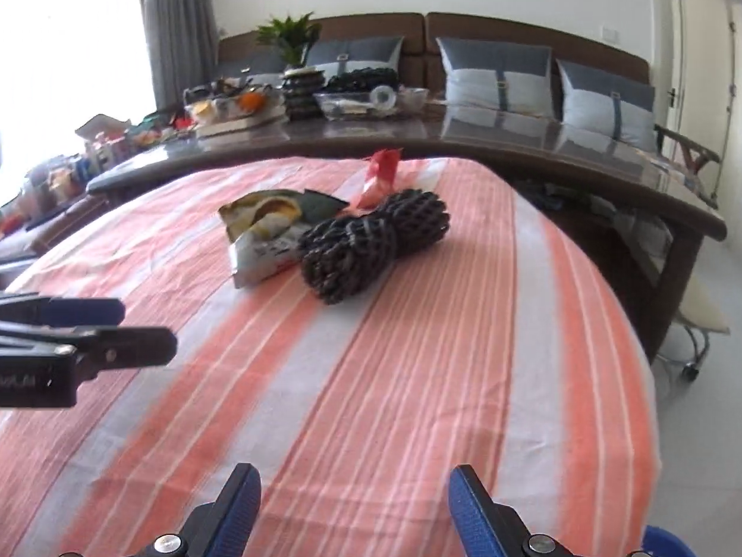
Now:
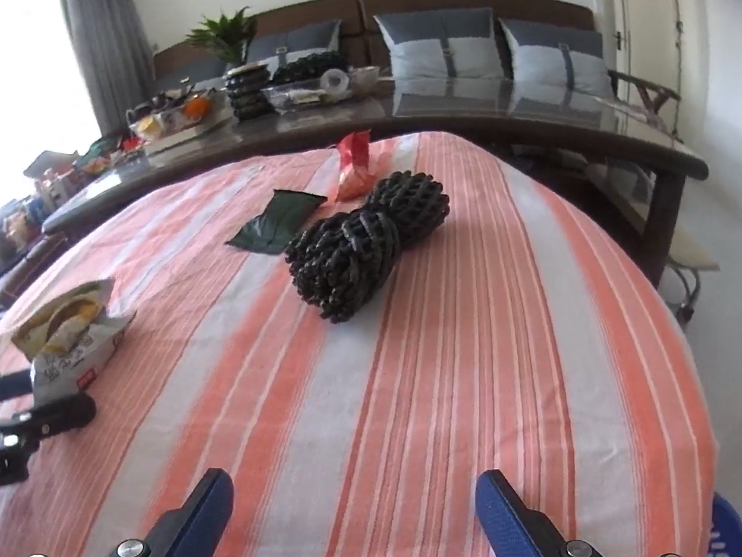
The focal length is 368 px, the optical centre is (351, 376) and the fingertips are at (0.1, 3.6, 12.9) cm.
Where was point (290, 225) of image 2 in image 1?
[312, 221]
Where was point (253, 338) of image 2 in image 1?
[258, 308]
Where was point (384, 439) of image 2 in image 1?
[344, 398]
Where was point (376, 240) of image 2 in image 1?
[373, 240]
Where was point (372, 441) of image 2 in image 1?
[334, 398]
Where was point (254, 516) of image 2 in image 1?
[224, 443]
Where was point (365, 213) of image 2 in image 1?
[370, 218]
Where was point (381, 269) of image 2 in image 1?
[374, 265]
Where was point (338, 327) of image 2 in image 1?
[329, 308]
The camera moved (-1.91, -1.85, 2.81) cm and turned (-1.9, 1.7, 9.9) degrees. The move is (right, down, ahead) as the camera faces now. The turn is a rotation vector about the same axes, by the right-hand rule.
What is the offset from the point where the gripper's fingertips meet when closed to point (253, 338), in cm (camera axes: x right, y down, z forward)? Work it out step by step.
In image 1: (258, 308)
Lens distortion: too large to triangulate
Depth by eye ≈ 18.7 cm
Right of the camera = (x - centre x) × depth / focal length = (253 - 351) × 18.7 / 368 = -5.0 cm
Down from the camera = (y - centre y) × depth / focal length = (338 - 376) × 18.7 / 368 = -1.9 cm
From the fingertips = (right, down, depth) - fingertips = (-5.0, -1.9, 18.7) - (0.1, 3.6, 12.9) = (-5.1, -5.5, 5.8) cm
If I closed now, would that point be between the fingertips? no
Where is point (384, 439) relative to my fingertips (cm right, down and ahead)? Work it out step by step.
In image 1: (344, 398)
Lens distortion: small
With the camera's turn undone = (344, 398) rotated by (1.9, -1.7, -9.9) degrees = (336, 388)
Shift in y = 388 - 439 = -51 px
Pixels from centre = 388 - 376 = 12 px
Depth = (focal length × move down - pixels from centre × move ahead) / shift = (368 × (-1.85) - 12 × 2.81) / (-51) = (-680.8 - 33.72) / (-51) = -714.52 / (-51) = 14.0 cm
Right of the camera = (x - centre x) × depth / focal length = (384 - 351) × 14.0 / 368 = 1.3 cm
Down from the camera = (y - centre y) × depth / focal length = (439 - 376) × 14.0 / 368 = 2.4 cm
From the fingertips = (right, down, depth) - fingertips = (1.3, 2.4, 14.0) - (0.1, 3.6, 12.9) = (1.2, -1.2, 1.1) cm
If I closed now, would that point be between the fingertips? maybe
